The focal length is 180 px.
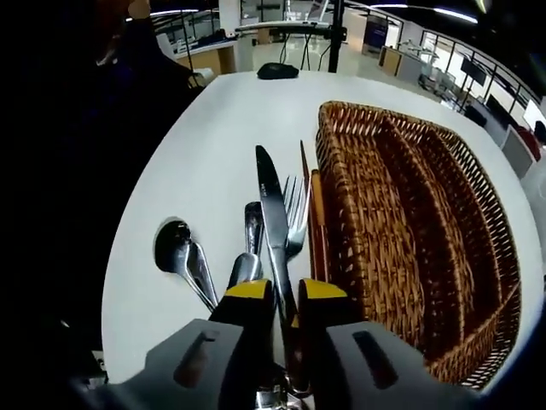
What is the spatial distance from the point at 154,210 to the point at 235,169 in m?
0.10

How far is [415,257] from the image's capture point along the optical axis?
0.12 m

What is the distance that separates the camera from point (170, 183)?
0.586 ft

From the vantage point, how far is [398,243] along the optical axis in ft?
0.44

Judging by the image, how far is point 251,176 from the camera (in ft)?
0.61

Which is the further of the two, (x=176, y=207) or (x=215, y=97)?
(x=215, y=97)

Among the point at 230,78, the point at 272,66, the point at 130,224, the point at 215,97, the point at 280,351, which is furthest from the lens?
the point at 230,78

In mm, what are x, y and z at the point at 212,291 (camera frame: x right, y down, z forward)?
(-54, 71, 118)

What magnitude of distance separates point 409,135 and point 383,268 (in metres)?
0.20

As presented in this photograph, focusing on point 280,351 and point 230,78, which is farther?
point 230,78

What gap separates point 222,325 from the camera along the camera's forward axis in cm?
6.0

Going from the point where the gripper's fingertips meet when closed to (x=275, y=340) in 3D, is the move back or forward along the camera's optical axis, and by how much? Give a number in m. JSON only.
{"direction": "back", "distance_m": 0.028}

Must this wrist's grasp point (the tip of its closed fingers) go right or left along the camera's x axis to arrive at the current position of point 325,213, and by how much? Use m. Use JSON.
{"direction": "right", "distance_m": 0.026}

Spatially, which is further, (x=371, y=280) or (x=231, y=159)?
(x=231, y=159)

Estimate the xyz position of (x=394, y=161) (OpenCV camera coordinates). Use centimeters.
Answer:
(12.6, -4.3, 17.1)

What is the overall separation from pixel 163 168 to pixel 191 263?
0.14 m

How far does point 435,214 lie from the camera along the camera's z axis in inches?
4.20

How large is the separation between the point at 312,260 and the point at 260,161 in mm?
114

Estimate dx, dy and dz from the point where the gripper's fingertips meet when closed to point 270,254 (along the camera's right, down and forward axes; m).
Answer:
(-0.021, -0.012, 0.009)

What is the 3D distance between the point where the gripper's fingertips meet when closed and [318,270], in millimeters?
16

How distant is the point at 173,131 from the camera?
245mm

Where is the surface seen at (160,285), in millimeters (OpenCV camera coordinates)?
(-104, 74, 115)

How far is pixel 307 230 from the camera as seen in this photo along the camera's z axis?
5.97 inches

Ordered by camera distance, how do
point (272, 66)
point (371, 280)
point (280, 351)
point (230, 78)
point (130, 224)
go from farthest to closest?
point (230, 78), point (272, 66), point (130, 224), point (371, 280), point (280, 351)

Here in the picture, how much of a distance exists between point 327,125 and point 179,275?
185 millimetres

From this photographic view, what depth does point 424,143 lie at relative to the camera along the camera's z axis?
0.20 m

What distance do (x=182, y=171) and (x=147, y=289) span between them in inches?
5.45
